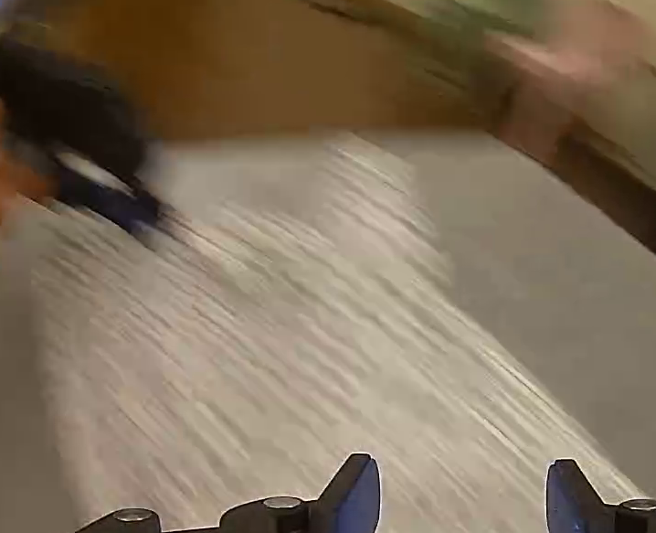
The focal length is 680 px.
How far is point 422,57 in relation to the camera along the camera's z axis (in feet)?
8.829

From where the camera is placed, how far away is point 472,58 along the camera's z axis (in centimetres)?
237.3

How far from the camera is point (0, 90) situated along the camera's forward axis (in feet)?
0.948

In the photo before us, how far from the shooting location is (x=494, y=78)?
2391mm
